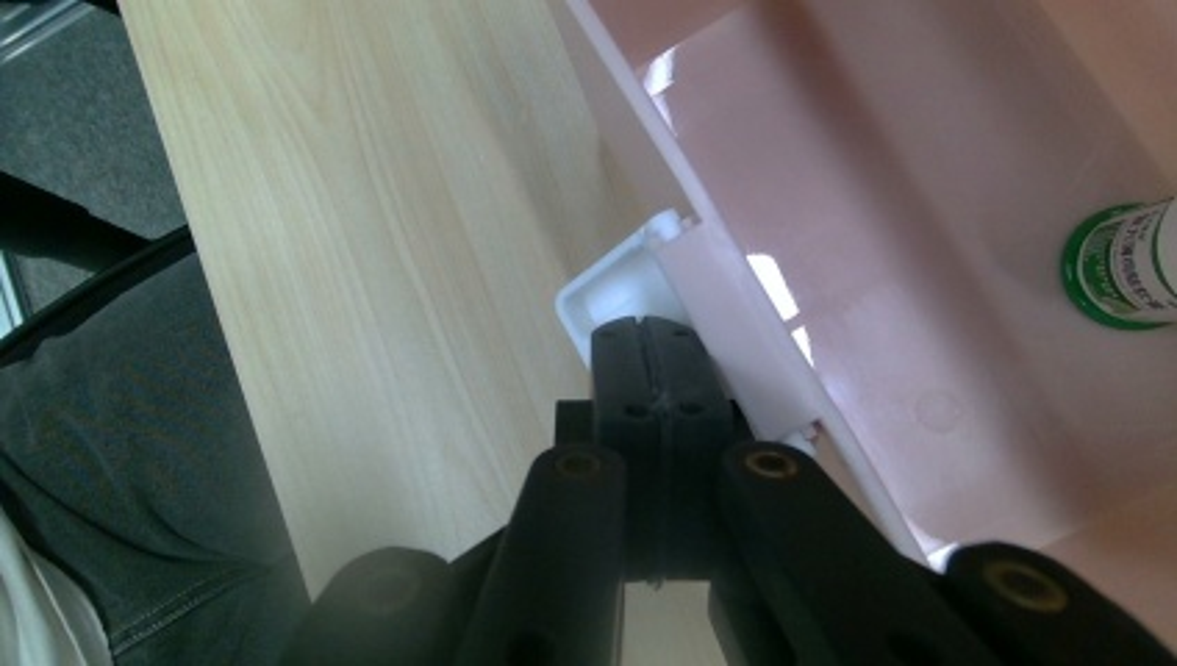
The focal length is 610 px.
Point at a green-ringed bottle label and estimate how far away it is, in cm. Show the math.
Location: (1131, 262)
Edge pixels: (1118, 206), (1118, 328)
Apparent size = 328 - 206 = 122 px
Physical size ≈ 3.7 cm
Distance = focal length · physical size / apparent size = 610 · 3.7 / 122 = 18.5 cm
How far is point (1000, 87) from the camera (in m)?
0.194
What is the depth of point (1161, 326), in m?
0.181
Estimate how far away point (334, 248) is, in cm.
23.5
